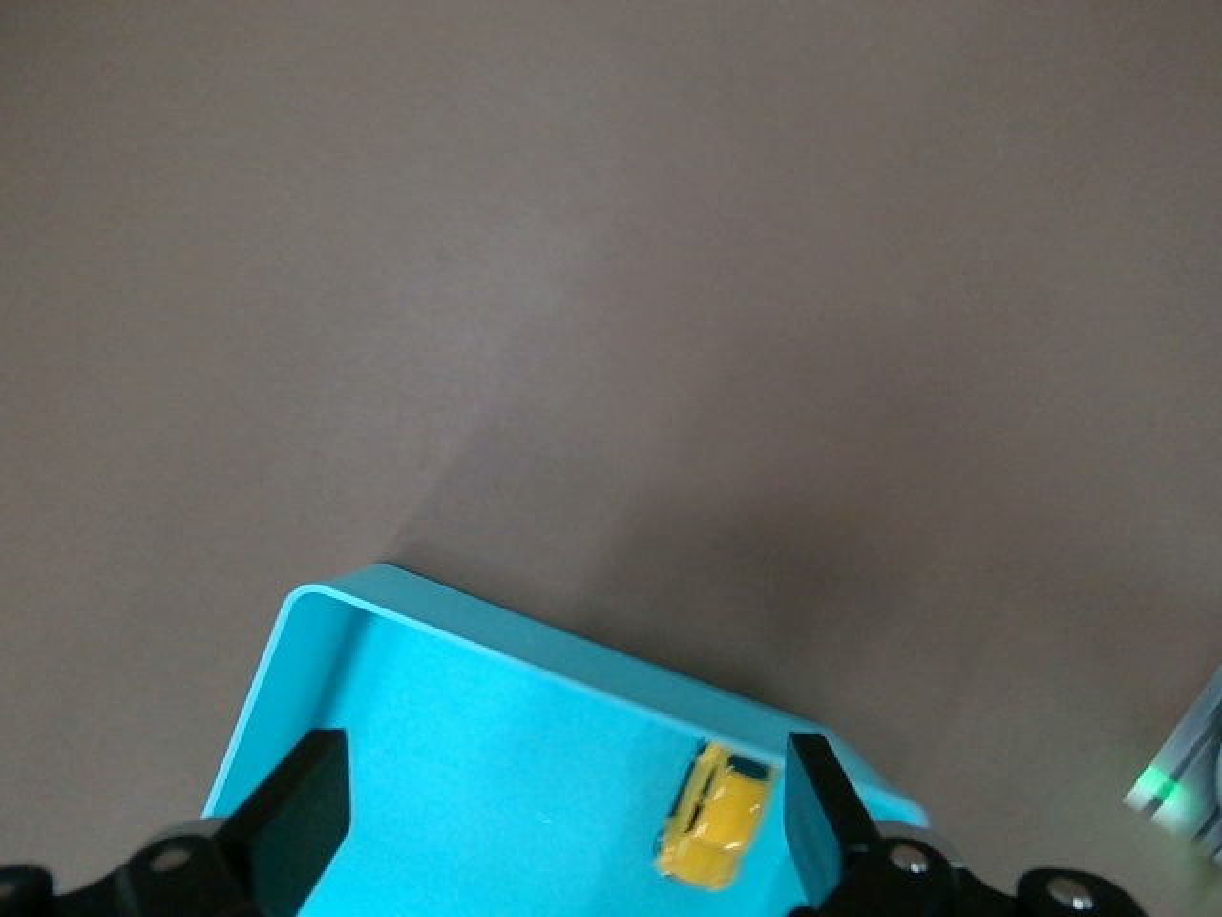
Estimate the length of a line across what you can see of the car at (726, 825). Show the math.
True size ≈ 4.7 cm
Opposite edges: (676, 802), (754, 838)
Size in the image = √((754 - 676)² + (838 - 802)²) = 86 px
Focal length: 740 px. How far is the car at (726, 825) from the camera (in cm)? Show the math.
Distance = focal length × true size / size in the image = 740 × 4.7 / 86 = 40.4 cm
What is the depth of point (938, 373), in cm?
44.0
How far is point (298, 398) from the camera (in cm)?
42.3
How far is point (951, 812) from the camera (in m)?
0.459
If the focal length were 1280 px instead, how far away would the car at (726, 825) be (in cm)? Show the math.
Distance = focal length × true size / size in the image = 1280 × 4.7 / 86 = 70.0 cm
